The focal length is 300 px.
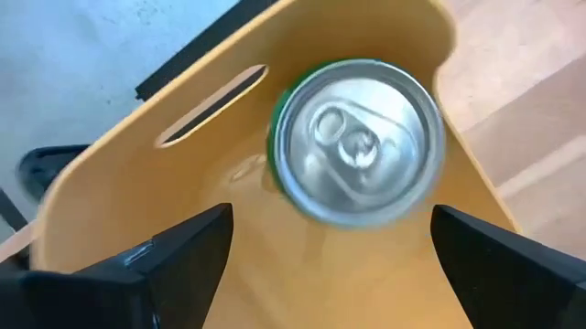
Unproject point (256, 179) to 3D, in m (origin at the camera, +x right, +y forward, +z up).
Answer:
(-0.029, 0.223, -0.009)

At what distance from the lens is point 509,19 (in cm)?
20.5

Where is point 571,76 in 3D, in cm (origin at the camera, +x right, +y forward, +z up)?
(19.3, 20.5, 6.4)

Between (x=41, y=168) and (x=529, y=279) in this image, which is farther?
(x=41, y=168)

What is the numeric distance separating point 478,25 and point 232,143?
191 millimetres

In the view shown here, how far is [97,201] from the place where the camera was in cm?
13.6

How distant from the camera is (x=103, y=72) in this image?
3.537 feet

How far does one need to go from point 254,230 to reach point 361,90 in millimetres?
137

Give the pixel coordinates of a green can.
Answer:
(352, 142)

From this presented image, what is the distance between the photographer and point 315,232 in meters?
0.226

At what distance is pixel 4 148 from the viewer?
1.141 metres

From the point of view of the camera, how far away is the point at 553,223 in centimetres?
21.7

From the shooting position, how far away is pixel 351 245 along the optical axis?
224 mm

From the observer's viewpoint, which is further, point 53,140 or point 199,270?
point 53,140

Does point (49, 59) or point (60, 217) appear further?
point (49, 59)

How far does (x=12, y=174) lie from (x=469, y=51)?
1.559 meters

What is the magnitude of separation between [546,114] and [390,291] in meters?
0.170

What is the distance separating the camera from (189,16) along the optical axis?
3.389 feet
